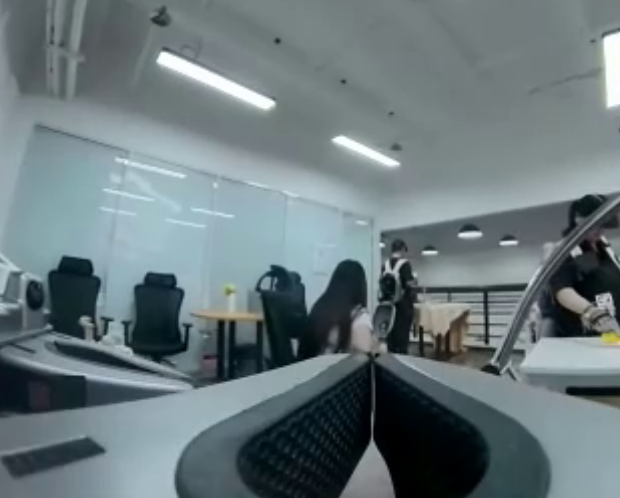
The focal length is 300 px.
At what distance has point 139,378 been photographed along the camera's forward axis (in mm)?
157

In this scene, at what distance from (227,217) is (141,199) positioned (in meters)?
0.98

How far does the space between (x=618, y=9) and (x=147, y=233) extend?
528.5 centimetres

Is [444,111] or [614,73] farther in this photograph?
[444,111]

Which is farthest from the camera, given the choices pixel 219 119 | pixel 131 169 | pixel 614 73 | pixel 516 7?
pixel 219 119

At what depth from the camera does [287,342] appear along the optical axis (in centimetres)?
153.1

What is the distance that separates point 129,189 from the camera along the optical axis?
3067 mm

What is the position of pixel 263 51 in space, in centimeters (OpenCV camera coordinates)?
(-58.7, -209.5, 291.0)

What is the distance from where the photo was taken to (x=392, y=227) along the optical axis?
16.848 feet

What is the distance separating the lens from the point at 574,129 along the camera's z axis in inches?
113.56

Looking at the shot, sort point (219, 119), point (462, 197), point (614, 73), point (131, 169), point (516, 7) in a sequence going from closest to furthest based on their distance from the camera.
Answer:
point (614, 73) → point (516, 7) → point (131, 169) → point (219, 119) → point (462, 197)

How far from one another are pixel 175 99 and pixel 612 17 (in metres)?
4.88

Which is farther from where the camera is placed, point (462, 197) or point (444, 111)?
point (462, 197)

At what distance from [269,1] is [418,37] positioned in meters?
1.55

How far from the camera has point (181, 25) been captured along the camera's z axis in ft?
8.34

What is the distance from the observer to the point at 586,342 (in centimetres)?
100.2

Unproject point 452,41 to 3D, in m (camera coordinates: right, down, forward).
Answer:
(1.410, -2.167, 2.454)

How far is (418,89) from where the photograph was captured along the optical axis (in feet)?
10.86

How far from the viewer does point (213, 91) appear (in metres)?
3.56

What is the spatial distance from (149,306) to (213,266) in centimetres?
84.1

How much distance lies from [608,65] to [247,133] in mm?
4033

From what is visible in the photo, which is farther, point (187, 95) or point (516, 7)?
point (187, 95)

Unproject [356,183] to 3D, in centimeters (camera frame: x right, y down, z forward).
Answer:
(73.6, -106.5, 485.3)
